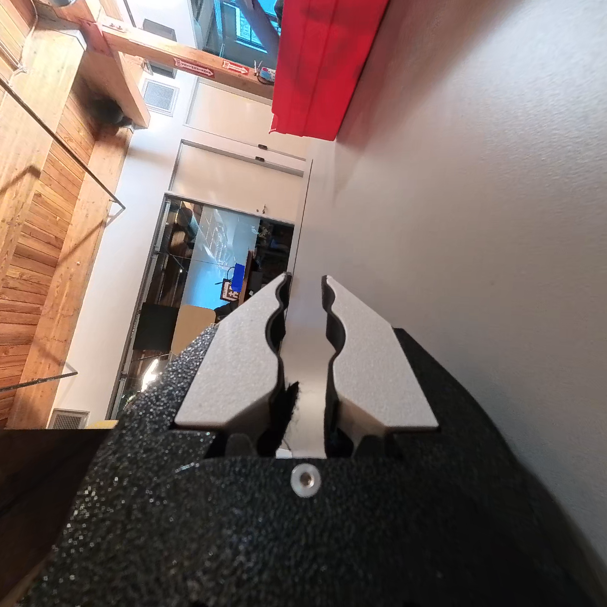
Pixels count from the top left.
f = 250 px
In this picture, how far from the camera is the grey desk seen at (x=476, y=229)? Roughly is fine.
around 97 mm
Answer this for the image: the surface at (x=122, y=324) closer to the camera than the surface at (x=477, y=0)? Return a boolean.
false
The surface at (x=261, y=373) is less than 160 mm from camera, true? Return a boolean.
true
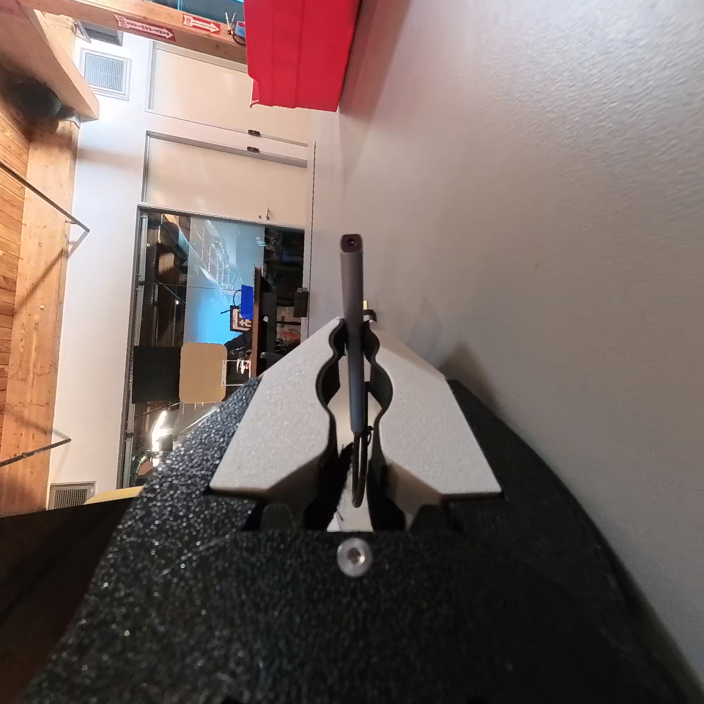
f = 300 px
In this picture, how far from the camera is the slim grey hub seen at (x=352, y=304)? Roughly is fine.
around 122 mm
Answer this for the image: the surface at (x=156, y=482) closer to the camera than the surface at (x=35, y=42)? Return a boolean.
true
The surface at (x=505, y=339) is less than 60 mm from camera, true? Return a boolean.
false
